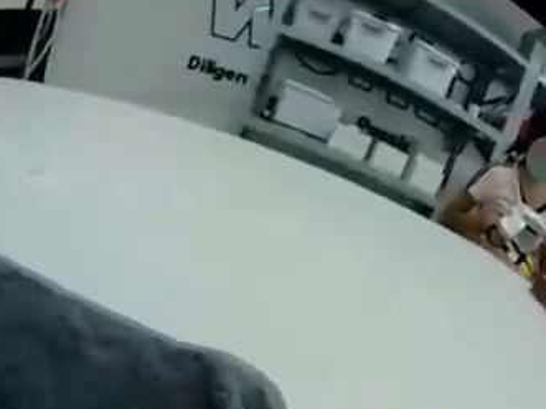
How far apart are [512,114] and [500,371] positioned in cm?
204.3

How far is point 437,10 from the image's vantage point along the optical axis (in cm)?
172.7

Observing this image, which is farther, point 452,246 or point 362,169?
point 362,169

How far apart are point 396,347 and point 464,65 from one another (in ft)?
8.999

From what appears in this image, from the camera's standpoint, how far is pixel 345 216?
1.815ft

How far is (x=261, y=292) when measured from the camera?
10.04 inches

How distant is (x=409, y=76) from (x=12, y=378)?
6.742ft

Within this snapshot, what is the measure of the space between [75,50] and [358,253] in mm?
2835

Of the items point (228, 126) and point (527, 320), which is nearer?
point (527, 320)

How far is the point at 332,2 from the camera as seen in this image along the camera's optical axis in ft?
7.177

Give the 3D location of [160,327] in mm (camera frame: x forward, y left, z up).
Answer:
(181, 63, -68)

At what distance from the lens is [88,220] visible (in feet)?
0.843

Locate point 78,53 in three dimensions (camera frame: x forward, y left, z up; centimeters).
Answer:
(229.8, 149.5, 128.0)

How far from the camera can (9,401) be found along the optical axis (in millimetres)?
93

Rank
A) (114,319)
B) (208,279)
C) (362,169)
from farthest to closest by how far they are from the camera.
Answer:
1. (362,169)
2. (208,279)
3. (114,319)

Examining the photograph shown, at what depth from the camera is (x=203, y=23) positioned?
2.307 m

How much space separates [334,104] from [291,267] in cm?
193.1

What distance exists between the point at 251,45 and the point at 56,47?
5.156 feet

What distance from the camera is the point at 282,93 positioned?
2069mm

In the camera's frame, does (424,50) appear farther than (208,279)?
Yes

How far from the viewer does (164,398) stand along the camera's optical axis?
0.132m

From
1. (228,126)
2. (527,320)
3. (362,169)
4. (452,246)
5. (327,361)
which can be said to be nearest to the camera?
(327,361)

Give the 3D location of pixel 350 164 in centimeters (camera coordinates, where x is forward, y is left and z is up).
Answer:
(206.2, -46.4, 25.0)
